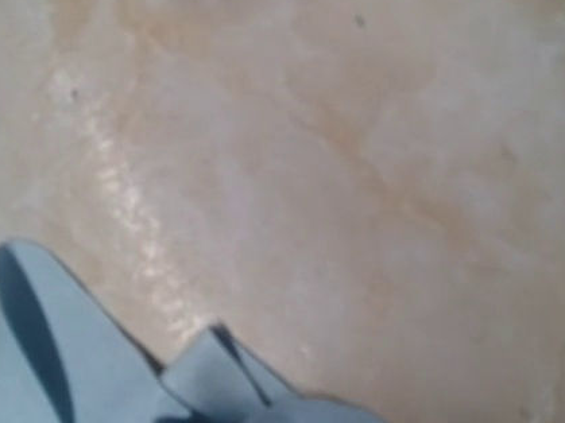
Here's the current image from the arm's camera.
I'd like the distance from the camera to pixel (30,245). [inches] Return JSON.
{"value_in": 5.8}
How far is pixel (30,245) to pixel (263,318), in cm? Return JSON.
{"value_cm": 5.6}
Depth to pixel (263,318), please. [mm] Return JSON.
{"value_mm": 134}
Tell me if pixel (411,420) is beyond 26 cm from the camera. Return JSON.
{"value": false}
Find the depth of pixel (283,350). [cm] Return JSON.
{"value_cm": 13.2}
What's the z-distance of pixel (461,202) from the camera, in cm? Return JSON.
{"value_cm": 12.6}
